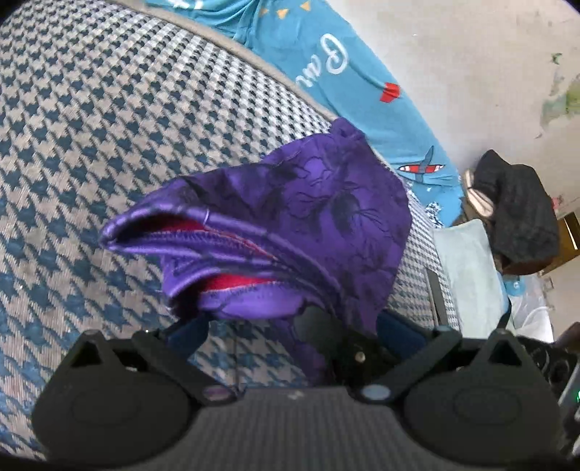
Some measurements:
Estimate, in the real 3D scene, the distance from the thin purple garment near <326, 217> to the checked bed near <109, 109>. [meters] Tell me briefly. It comes to 0.260 m.
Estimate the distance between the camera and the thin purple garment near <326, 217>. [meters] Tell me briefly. The depth is 0.315 m.
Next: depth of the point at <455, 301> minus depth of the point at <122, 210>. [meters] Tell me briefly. Just about 0.505 m.
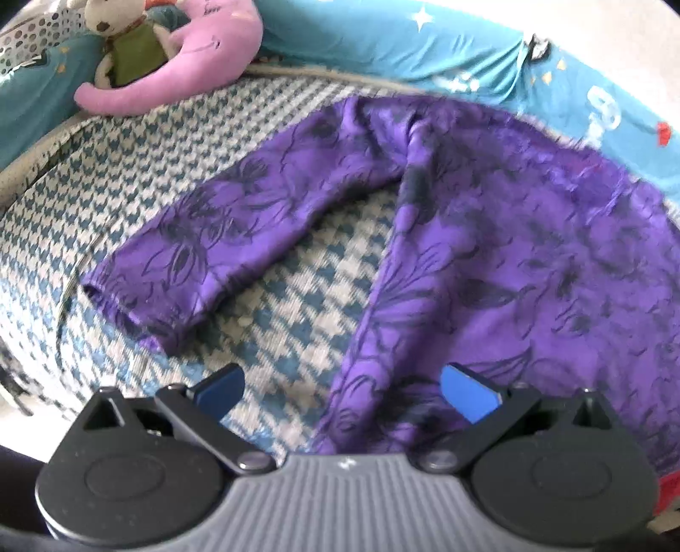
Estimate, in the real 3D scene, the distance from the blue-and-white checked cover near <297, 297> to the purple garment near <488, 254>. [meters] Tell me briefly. It comes to 0.138 m.
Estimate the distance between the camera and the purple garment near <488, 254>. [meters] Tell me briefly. The depth is 0.214 m.
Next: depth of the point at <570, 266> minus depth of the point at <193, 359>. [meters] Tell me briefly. Just about 0.066 m.
